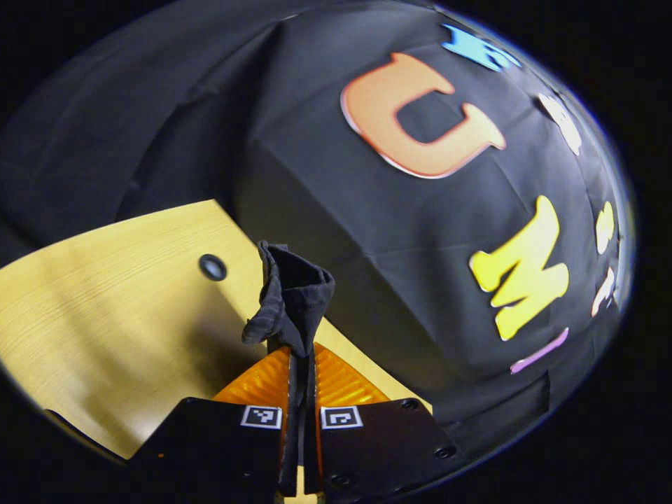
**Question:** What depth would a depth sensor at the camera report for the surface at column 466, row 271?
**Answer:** 432 mm

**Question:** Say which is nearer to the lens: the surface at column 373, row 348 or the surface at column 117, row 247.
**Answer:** the surface at column 117, row 247

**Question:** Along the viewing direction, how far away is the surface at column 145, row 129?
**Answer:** 317 mm

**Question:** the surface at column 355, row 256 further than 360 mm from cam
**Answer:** yes

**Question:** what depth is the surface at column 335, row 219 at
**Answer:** 426 mm

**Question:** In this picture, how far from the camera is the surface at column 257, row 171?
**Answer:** 420 mm

